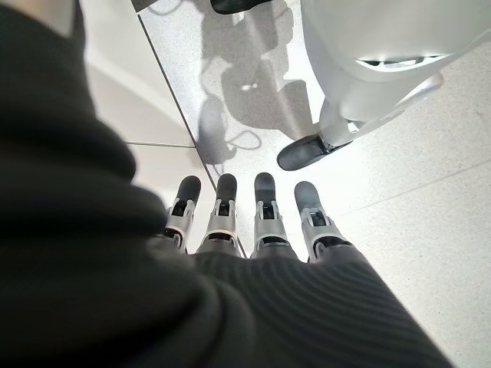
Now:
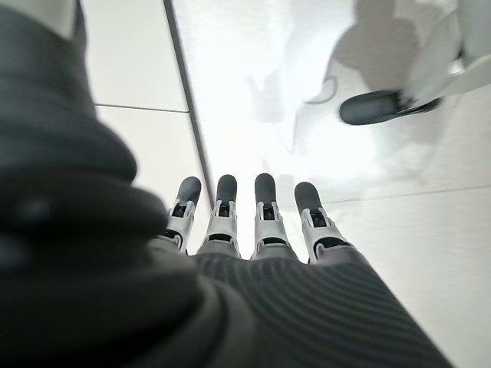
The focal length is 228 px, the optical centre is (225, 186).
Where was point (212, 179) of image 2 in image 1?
hidden
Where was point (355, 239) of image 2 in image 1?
[384, 245]
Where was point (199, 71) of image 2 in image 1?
[187, 112]
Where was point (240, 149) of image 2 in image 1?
[244, 179]
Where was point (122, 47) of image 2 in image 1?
[125, 87]
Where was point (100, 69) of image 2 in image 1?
[111, 108]
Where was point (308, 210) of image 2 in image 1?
on the gripper
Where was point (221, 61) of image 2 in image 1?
[208, 99]
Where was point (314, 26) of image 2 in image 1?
[291, 54]
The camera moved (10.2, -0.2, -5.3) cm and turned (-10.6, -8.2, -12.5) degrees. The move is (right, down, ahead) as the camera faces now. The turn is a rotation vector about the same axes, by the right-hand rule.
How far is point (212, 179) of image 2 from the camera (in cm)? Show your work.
In image 1: hidden, so can't triangulate
Estimated depth ≈ 56.5 cm
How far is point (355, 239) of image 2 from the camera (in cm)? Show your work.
In image 1: (384, 245)
Lens distortion: small
Without the rotation = (384, 245) rotated by (10.6, 8.2, 12.5) degrees = (415, 244)
Parallax in x = 415 - 355 = 60 px
Pixels from centre = 415 - 225 = 190 px
Depth = (focal length · move right - pixels from centre · move ahead) / parallax = (228 · 10.2 - 190 · (-5.3)) / 60 = (2325.6 - (-1007)) / 60 = 3332.6 / 60 = 55.5 cm
